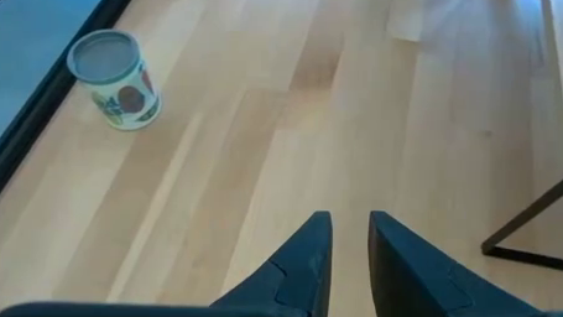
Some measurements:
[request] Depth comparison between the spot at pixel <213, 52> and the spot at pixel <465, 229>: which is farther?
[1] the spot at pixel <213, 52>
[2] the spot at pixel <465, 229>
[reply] 1
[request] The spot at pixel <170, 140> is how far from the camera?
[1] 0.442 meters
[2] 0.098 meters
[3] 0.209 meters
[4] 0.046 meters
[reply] 1
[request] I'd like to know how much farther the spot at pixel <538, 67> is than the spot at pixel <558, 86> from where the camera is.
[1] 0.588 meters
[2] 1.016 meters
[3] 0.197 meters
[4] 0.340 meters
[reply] 3
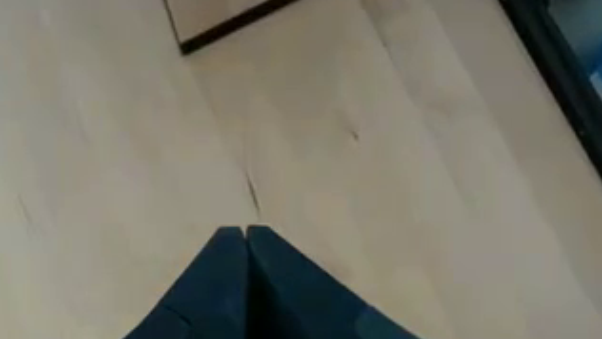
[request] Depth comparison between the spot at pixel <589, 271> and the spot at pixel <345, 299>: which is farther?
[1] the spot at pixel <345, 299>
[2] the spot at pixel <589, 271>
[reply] 2
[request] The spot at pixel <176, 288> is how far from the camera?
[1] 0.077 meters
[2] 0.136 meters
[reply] 1
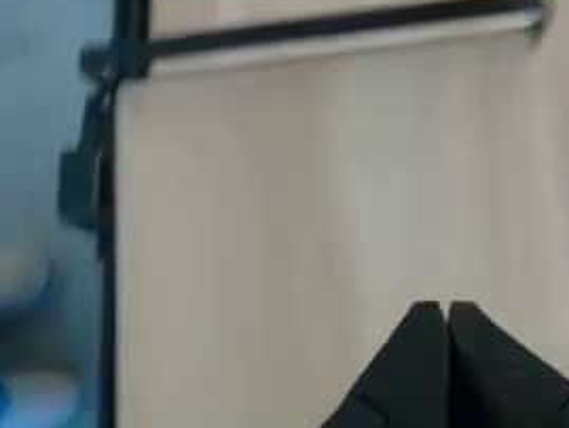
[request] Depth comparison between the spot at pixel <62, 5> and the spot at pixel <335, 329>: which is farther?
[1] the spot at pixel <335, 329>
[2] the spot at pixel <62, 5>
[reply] 2
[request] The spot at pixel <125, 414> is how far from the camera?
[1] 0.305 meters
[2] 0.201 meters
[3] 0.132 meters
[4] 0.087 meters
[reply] 1
